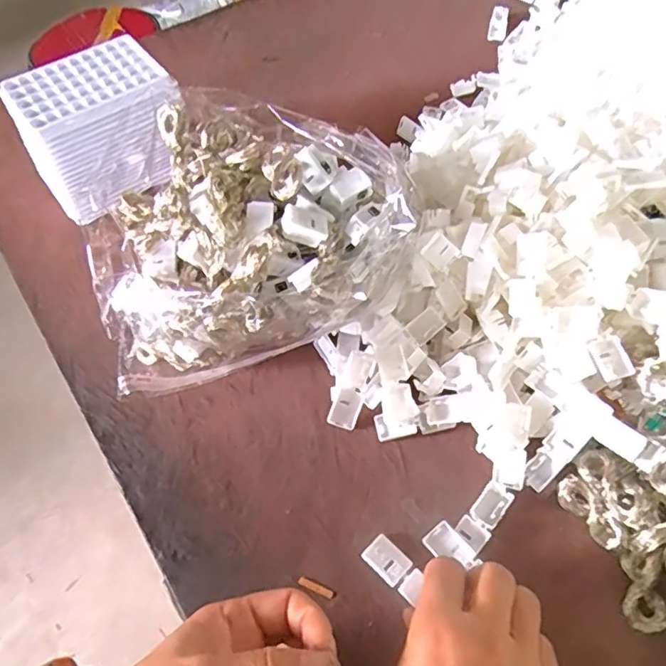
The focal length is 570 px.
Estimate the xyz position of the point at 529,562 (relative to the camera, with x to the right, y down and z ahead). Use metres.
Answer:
(0.122, 0.143, 0.354)

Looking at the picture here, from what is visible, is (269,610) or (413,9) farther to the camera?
(413,9)

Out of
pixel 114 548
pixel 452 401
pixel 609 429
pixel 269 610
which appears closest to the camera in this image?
pixel 269 610

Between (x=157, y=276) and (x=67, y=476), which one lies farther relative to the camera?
(x=67, y=476)

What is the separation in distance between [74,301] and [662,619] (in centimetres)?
47.9

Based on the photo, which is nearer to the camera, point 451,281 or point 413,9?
point 451,281

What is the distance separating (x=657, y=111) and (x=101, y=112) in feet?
1.42

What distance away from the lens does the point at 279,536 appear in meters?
0.37

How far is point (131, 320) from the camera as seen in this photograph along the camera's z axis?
15.54 inches

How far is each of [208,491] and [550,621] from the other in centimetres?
22.8

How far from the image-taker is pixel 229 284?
1.123ft

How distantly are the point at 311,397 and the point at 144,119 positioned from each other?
0.944 feet

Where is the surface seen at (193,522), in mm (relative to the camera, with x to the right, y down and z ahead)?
(-92, 126, 377)

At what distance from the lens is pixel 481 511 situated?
0.37 m

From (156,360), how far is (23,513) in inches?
36.01

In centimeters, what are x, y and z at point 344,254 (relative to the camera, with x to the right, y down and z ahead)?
(0.8, -5.2, 37.5)

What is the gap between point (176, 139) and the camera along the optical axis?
377 millimetres

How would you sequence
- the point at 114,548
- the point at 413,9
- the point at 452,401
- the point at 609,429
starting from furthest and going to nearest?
the point at 114,548, the point at 413,9, the point at 452,401, the point at 609,429

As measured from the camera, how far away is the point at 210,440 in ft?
1.34

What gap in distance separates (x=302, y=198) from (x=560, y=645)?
30.8 cm

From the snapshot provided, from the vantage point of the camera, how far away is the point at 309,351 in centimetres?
44.6

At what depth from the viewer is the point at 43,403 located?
1301 millimetres

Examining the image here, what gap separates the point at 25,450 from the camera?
1.23 m
